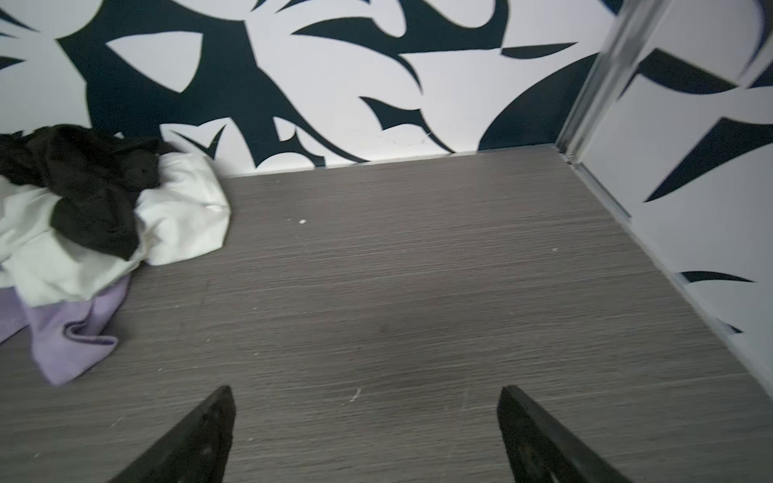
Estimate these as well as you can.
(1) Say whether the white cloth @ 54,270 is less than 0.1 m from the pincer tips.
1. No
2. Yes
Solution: 1. No
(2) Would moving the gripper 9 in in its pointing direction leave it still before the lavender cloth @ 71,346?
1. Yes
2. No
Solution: 2. No
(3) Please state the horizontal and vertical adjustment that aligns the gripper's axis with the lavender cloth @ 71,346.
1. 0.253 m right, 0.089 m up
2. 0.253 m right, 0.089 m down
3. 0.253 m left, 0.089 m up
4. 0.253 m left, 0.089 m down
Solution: 4. 0.253 m left, 0.089 m down
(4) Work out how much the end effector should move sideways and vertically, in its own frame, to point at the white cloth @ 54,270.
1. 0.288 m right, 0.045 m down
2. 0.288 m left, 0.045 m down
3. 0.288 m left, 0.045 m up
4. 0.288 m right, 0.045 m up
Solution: 2. 0.288 m left, 0.045 m down
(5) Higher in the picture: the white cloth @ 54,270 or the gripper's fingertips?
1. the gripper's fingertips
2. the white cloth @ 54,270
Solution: 2. the white cloth @ 54,270
